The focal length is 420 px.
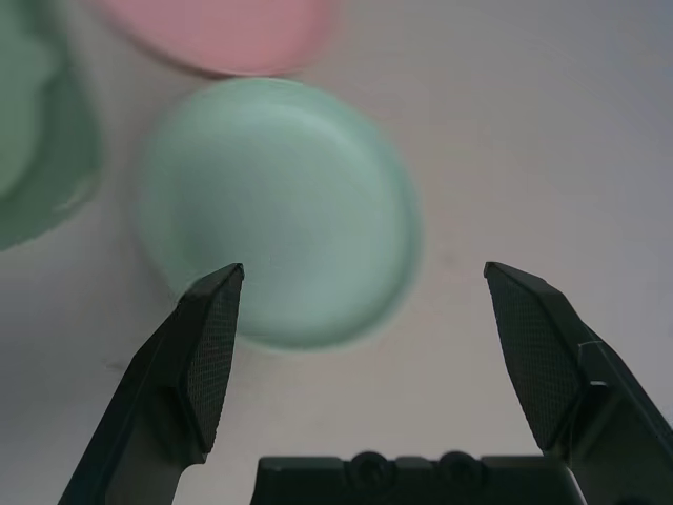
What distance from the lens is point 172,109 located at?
277mm

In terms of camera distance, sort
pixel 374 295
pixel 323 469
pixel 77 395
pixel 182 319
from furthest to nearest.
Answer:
pixel 374 295 → pixel 77 395 → pixel 182 319 → pixel 323 469

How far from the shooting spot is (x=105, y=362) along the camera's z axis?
0.724 ft

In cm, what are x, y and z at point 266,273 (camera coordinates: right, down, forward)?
(-4.1, 1.4, 26.7)

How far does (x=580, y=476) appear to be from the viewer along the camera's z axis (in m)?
0.084

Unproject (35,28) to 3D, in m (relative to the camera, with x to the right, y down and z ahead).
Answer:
(-0.187, -0.141, 0.259)

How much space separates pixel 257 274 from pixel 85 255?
0.098 m

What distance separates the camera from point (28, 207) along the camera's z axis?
227 millimetres

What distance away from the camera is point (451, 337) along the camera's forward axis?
0.302 m

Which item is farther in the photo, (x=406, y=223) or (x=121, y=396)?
(x=406, y=223)

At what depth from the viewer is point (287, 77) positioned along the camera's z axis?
31.9 centimetres

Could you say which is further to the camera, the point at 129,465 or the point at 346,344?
the point at 346,344

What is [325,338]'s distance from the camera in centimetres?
26.7

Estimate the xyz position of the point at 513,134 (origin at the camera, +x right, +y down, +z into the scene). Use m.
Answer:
(0.178, -0.115, 0.401)

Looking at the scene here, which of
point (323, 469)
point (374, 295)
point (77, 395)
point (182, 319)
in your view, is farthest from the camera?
point (374, 295)

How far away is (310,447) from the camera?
24.7 centimetres

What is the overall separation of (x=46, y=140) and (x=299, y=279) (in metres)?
0.172

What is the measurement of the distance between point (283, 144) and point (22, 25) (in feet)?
0.577

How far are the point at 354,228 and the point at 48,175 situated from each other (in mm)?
194

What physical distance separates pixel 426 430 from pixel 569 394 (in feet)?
0.703

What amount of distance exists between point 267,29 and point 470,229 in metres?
0.230

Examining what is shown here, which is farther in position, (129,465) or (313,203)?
(313,203)

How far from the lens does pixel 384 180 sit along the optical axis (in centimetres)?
32.1
